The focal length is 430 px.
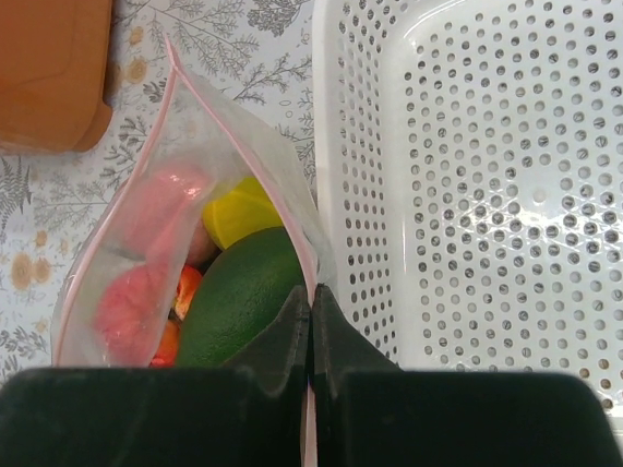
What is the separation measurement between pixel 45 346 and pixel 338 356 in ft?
1.763

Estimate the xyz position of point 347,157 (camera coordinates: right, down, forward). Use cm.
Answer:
(2.3, -4.8, 27.4)

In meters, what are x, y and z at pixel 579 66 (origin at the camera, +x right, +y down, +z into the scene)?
(0.171, -0.107, 0.270)

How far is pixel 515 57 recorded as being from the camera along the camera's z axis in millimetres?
291

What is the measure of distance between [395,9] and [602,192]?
0.186 metres

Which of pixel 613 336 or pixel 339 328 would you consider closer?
pixel 339 328

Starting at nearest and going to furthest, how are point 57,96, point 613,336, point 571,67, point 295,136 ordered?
point 613,336, point 571,67, point 295,136, point 57,96

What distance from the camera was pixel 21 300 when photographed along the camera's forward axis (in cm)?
52.8

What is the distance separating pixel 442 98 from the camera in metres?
0.311

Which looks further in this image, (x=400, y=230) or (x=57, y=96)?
(x=57, y=96)

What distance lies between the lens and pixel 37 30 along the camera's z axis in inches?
15.06

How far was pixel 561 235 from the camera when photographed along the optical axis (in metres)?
0.269

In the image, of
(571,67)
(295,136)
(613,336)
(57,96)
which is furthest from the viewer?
(57,96)

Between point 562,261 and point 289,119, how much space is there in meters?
0.235

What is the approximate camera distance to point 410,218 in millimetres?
313

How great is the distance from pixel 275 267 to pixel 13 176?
508 mm

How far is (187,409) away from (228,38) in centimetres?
42.7

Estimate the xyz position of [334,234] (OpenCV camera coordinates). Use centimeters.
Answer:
(1.3, 0.0, 25.1)

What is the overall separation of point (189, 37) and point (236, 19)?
0.057 meters

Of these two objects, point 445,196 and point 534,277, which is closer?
point 534,277

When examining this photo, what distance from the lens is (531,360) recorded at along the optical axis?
0.272 meters

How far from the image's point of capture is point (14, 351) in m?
0.530

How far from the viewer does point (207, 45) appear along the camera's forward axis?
41.6 centimetres
